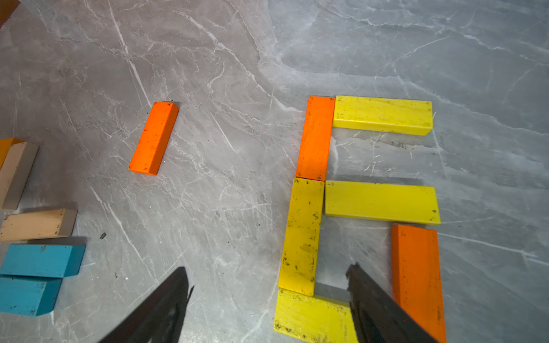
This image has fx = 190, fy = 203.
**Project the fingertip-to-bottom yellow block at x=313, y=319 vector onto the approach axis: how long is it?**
Roughly 2.2 cm

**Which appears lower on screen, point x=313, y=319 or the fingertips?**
Point x=313, y=319

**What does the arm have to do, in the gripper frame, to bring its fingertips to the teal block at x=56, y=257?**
22.9 cm left / 8.5 cm down / 7.9 cm forward

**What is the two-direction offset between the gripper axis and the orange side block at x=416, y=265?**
11.4 cm right / 4.2 cm down

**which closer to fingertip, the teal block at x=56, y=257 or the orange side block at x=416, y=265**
The orange side block

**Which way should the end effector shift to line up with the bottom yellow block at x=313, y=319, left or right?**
Right

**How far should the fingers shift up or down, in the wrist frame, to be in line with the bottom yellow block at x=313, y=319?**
7.8 cm down

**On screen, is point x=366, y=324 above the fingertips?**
No

